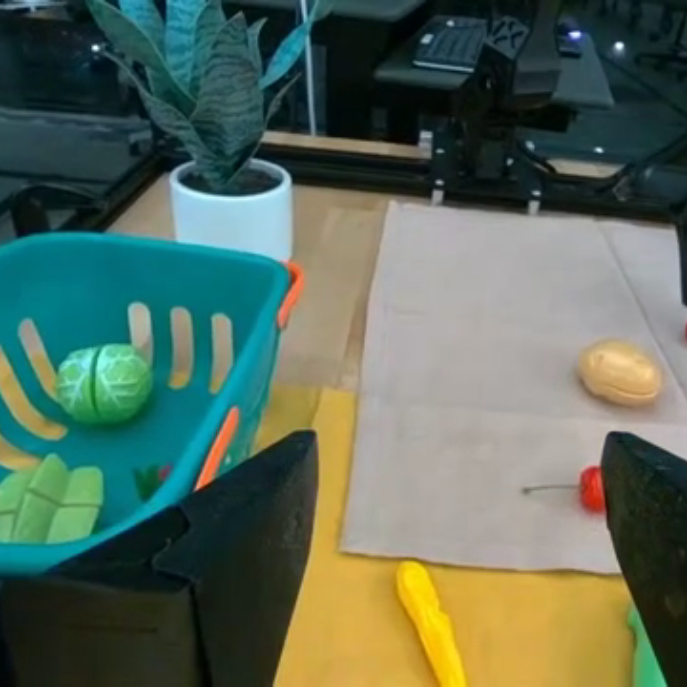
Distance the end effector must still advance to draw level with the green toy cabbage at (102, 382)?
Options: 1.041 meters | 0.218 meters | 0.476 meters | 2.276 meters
0.218 meters
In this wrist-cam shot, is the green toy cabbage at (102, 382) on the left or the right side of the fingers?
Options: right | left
left
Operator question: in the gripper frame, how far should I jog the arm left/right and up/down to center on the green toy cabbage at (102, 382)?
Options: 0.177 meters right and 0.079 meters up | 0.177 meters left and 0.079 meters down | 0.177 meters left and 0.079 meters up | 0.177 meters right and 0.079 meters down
0.177 meters left and 0.079 meters down
